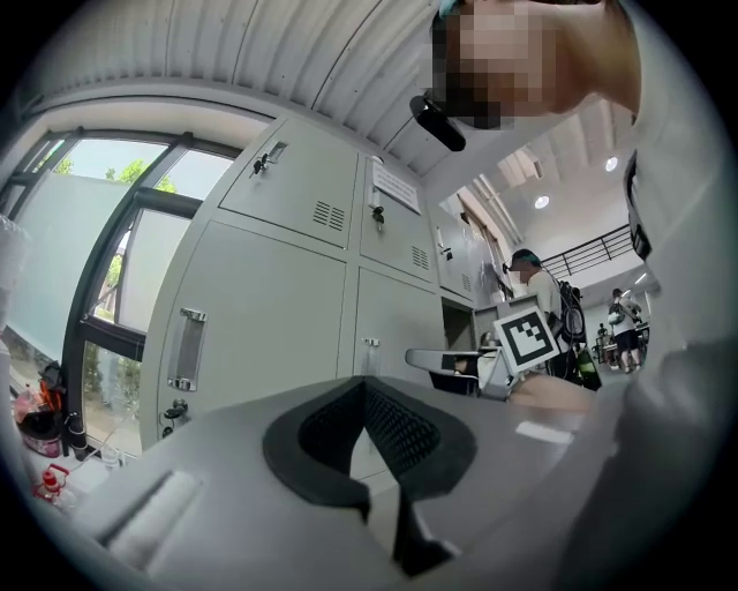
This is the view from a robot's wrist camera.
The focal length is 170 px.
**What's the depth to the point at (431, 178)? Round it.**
Its depth is about 60 in.

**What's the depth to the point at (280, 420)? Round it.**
Its depth is about 2 in.

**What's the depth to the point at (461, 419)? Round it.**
Its depth is about 2 in.

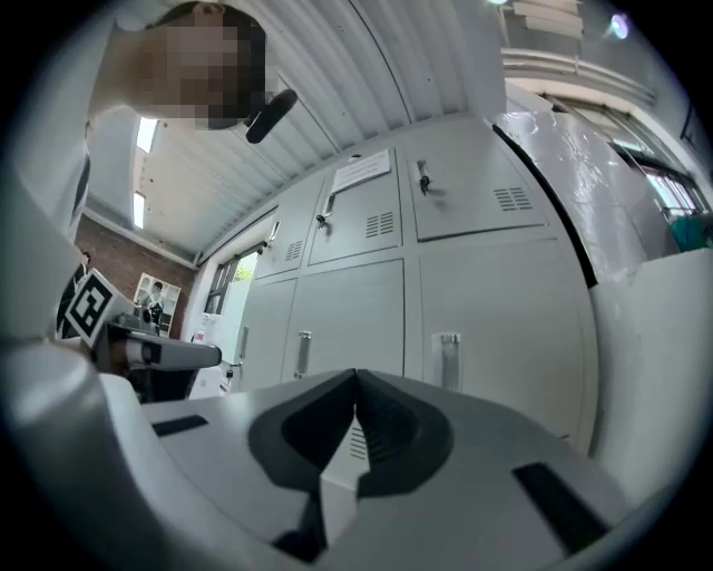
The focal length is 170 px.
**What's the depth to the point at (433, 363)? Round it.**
Its depth is about 9 in.

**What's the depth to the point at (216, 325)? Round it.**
Its depth is about 48 in.

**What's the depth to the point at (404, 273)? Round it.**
Its depth is about 12 in.

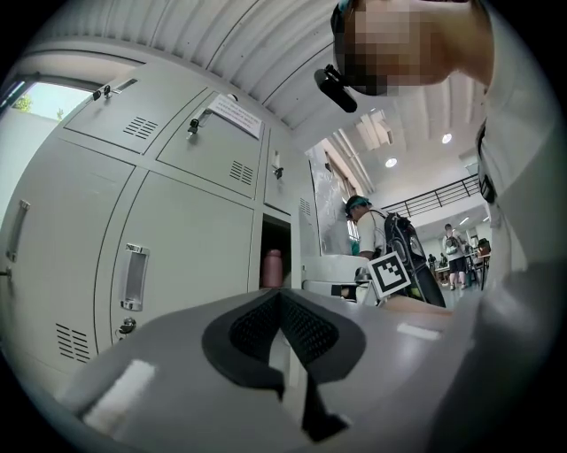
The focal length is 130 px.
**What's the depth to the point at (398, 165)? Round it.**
Its depth is about 177 in.

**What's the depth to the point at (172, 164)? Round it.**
Its depth is about 9 in.

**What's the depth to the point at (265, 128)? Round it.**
Its depth is about 20 in.

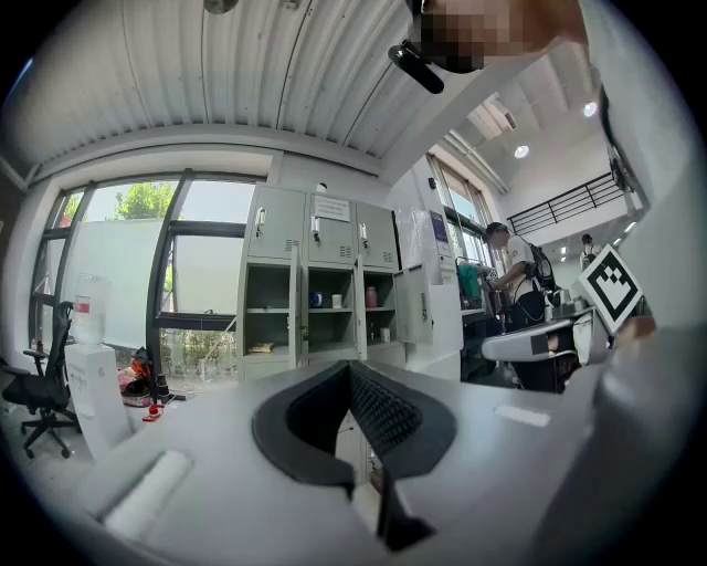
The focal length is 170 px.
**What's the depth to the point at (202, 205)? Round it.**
Its depth is about 50 in.

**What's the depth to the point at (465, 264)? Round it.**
Its depth is about 87 in.

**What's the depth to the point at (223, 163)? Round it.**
Its depth is about 49 in.

